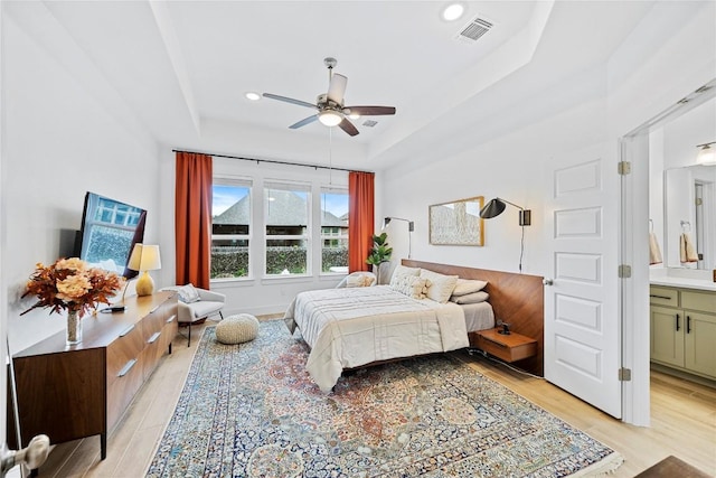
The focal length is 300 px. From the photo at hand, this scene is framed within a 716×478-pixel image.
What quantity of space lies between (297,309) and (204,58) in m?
2.82

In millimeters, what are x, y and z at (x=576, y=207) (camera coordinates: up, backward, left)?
(263, -2510, -1838)

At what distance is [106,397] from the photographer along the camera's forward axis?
177cm

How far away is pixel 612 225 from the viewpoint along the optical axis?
223 centimetres

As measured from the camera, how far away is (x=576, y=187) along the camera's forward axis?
99.2 inches

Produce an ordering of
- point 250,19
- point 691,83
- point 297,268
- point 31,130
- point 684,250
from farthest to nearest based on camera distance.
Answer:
1. point 297,268
2. point 684,250
3. point 250,19
4. point 31,130
5. point 691,83

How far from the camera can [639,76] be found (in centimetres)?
198

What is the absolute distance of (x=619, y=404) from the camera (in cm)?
218

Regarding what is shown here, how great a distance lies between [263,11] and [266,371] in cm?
312

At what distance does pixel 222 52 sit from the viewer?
2715 mm

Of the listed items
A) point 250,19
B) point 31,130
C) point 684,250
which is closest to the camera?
point 31,130

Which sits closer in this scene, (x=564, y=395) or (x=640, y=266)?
(x=640, y=266)

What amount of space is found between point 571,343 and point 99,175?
438 centimetres

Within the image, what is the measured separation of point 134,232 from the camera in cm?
310

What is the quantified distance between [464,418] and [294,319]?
7.42 feet

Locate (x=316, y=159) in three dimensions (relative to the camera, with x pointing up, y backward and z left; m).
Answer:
(1.34, -5.03, 0.71)

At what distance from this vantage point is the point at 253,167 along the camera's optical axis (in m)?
5.02

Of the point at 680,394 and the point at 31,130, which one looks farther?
the point at 680,394

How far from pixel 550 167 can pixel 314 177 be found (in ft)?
12.3

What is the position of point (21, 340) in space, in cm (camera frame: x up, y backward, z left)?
(-60, -177, 200)

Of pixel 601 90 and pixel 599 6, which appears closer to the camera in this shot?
pixel 599 6

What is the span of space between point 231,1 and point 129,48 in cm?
81

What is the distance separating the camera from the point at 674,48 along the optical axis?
1690 mm
